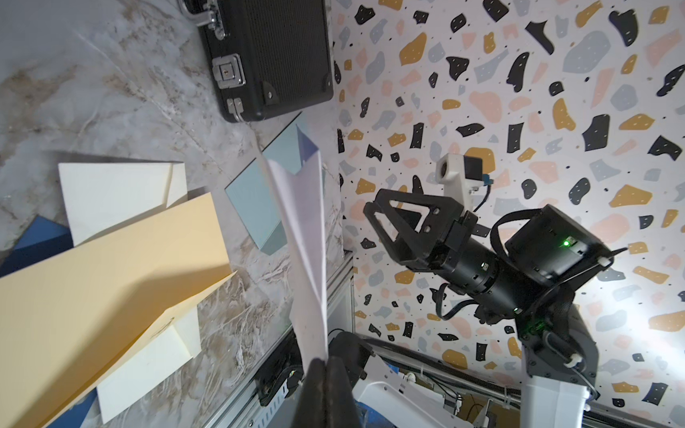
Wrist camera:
Q: What depth would a depth sensor at the camera report for pixel (538, 82)?
A: 50.7cm
Q: What depth would a depth sensor at the camera report for the light-blue envelope at pixel (256, 203)?
A: 39.4cm
Q: What depth would a depth sensor at the camera report for pixel (633, 15)?
A: 44.4cm
